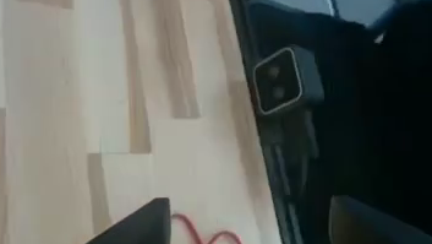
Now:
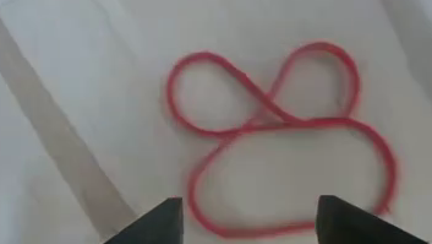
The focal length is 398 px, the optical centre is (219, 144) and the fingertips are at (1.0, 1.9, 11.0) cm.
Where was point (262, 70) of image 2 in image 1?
[205, 234]
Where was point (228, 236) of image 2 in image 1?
out of view
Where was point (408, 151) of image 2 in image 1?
out of view
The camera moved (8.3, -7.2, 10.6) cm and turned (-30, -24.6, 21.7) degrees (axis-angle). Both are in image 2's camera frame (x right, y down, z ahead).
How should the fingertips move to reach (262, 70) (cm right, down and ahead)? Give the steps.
Same point in image 1: (205, 234)
Lens distortion: small
With the camera's turn undone = (205, 234) rotated by (30, 24.6, -21.7) degrees = (383, -17)
Shift in x = 383 - 262 = 121 px
Pixels from centre = 383 - 219 = 164 px
Depth = (focal length * move right - pixels from centre * move ahead) / shift = (398 * 8.3 - 164 * 10.6) / 121 = (3303.4 - 1738.4) / 121 = 1565 / 121 = 12.9 cm
Right of the camera = (x - centre x) * depth / focal length = (262 - 219) * 12.9 / 398 = 1.4 cm
Down from the camera = (y - centre y) * depth / focal length = (70 - 144) * 12.9 / 398 = -2.4 cm
Offset = (right, down, depth) - fingertips = (1.4, -2.4, 12.9) - (1.0, 1.9, 11.0) = (0.4, -4.3, 1.9) cm
Would the fingertips close on that exact spot? no
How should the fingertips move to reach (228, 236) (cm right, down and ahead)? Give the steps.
Same point in image 1: out of view, so can't triangulate
Estimated depth: about 13.4 cm
Right of the camera = (x - centre x) * depth / focal length = (228 - 219) * 13.4 / 398 = 0.3 cm
Down from the camera = (y - centre y) * depth / focal length = (236 - 144) * 13.4 / 398 = 3.1 cm
Offset = (right, down, depth) - fingertips = (0.3, 3.1, 13.4) - (1.0, 1.9, 11.0) = (-0.7, 1.2, 2.4) cm
Would the fingertips close on that exact spot? no
